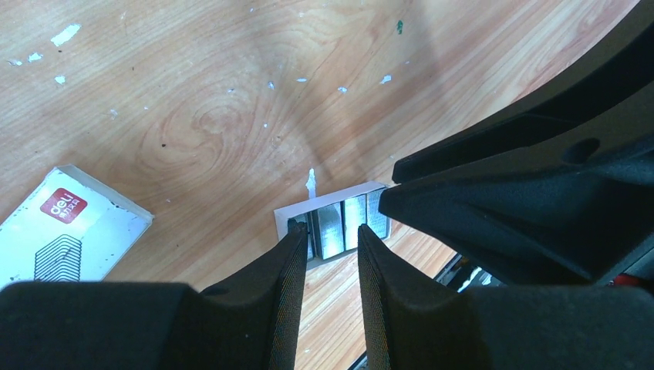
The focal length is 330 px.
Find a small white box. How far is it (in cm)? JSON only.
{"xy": [75, 225], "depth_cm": 9.8}
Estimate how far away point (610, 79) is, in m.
0.104
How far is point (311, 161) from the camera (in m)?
0.154
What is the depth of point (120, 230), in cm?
10.5
